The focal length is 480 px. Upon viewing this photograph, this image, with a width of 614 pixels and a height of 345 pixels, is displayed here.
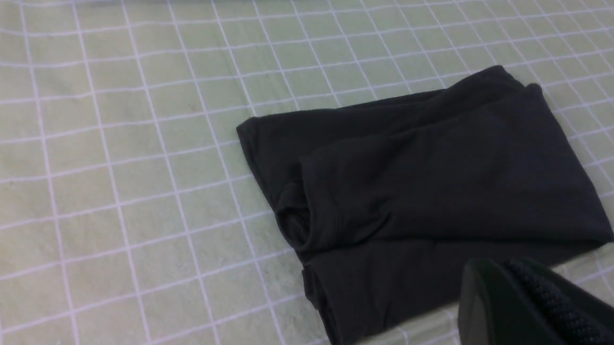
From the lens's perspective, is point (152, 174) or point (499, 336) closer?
point (499, 336)

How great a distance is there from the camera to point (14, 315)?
13.82 inches

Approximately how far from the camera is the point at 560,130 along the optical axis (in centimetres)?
51.8

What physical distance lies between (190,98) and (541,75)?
0.458m

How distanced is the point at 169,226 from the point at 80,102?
14.8 cm

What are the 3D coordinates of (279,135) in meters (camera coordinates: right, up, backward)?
(-0.027, 0.037, -0.472)

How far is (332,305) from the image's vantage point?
0.367 meters

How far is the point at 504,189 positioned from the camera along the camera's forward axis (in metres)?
0.459

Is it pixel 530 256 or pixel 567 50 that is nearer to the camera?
pixel 530 256

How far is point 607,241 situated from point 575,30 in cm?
37.4

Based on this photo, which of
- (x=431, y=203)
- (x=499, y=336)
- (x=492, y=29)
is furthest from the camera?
(x=492, y=29)

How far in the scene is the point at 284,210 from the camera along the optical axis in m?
0.420

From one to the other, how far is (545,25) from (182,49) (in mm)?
520

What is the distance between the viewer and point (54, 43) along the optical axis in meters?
0.474

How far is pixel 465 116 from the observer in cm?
50.6

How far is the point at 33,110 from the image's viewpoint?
0.433 m

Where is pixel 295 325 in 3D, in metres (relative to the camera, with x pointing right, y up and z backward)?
(-0.010, -0.125, -0.394)

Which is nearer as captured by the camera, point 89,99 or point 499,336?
point 499,336

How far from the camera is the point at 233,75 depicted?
509mm

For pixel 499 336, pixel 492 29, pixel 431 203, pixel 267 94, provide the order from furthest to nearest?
pixel 492 29
pixel 267 94
pixel 431 203
pixel 499 336

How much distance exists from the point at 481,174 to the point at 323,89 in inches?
7.49

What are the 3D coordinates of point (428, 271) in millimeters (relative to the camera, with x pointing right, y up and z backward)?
(104, -85, -408)

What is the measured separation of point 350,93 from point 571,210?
255mm
